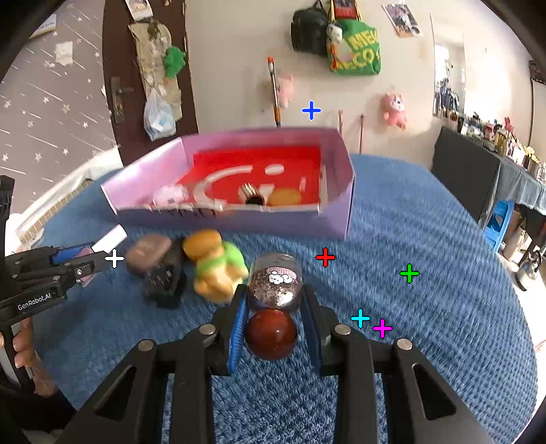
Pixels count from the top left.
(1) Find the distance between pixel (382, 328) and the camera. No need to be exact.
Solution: 12 cm
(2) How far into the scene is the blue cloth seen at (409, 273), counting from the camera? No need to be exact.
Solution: 15 cm
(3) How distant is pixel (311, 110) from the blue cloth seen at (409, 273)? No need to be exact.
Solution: 133 cm
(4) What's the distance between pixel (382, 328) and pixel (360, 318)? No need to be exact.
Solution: 2 cm
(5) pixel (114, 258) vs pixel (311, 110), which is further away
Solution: pixel (311, 110)
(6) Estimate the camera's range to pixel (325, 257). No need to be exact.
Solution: 18 cm
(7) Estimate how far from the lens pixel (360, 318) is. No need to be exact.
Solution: 13 cm
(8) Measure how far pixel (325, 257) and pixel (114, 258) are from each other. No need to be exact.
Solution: 24 cm
